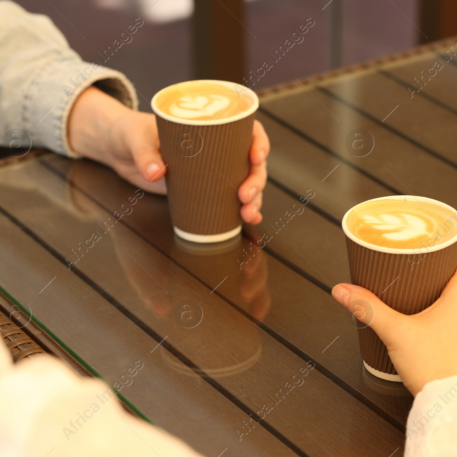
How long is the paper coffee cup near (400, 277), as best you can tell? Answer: 4.5 inches.
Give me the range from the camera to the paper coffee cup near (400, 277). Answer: 27.9 inches.
